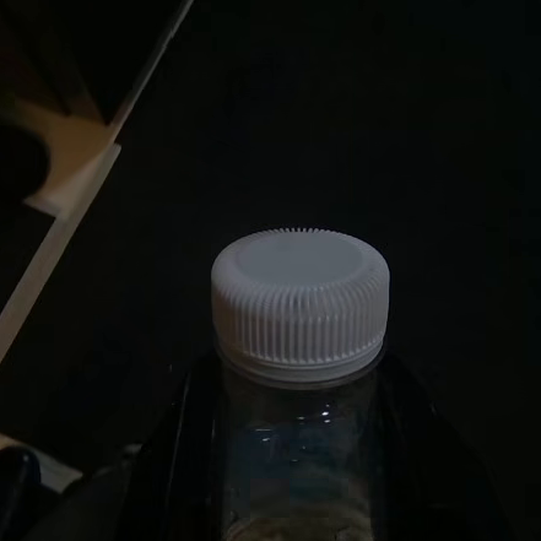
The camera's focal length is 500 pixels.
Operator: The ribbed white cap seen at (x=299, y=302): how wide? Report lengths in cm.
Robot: ~2.7 cm
